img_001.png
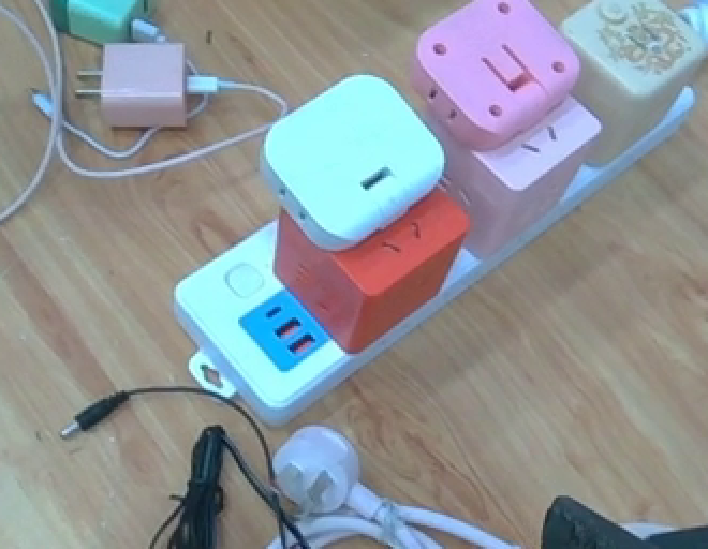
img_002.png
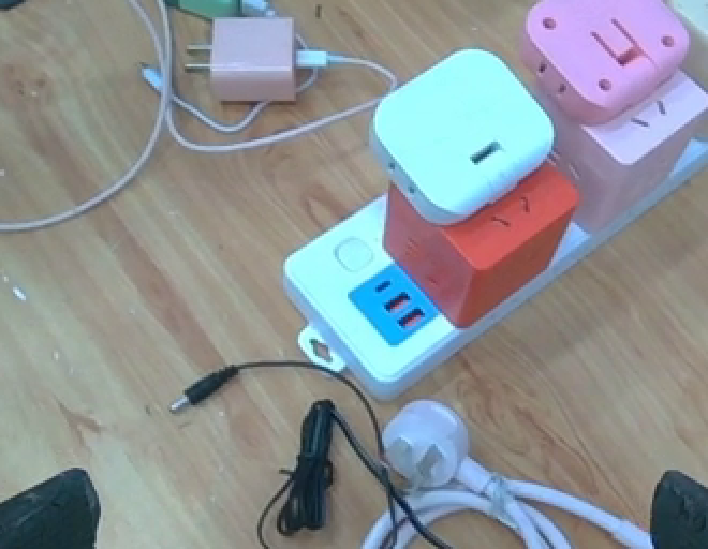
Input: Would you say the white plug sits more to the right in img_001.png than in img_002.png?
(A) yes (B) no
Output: B
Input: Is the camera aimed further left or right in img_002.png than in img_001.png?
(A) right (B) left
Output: B
